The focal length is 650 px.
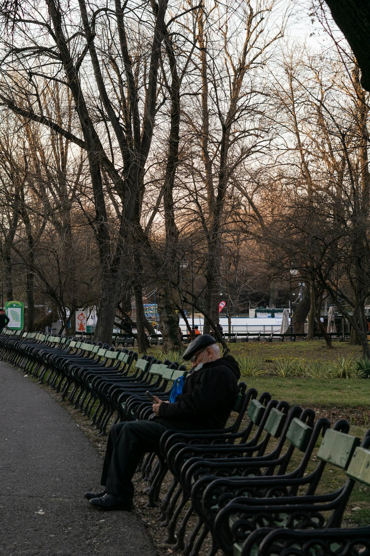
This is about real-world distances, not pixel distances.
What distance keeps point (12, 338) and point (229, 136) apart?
1040 cm

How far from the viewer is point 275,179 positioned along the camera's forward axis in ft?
64.8

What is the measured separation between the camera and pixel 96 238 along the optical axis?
47.2 ft

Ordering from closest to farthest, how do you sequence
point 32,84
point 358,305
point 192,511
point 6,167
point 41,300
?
point 192,511
point 32,84
point 358,305
point 6,167
point 41,300

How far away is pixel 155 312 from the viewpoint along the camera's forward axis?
35.7 m

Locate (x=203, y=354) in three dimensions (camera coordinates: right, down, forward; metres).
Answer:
(0.14, 0.58, 5.03)

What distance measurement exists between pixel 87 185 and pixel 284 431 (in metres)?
11.0

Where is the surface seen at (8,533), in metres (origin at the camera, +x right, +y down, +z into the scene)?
(-1.12, 1.63, 4.16)

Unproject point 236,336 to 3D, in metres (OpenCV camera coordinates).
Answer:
(2.53, 2.88, 32.06)

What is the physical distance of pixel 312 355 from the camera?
20500 millimetres

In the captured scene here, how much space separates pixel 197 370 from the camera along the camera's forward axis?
5.03 meters

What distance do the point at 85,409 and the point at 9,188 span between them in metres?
13.2

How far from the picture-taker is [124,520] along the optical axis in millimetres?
4520

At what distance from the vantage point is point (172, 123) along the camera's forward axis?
14.9 meters

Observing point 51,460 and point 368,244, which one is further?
point 368,244

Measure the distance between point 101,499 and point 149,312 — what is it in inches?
1517

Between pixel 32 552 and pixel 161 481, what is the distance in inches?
52.5

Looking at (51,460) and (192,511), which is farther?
(51,460)

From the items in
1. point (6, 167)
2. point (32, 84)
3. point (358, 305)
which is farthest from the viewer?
point (6, 167)

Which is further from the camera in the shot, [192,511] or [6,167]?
[6,167]

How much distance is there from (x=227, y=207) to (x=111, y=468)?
1052 centimetres

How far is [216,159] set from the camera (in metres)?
15.3

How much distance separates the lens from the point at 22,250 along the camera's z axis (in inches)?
1065
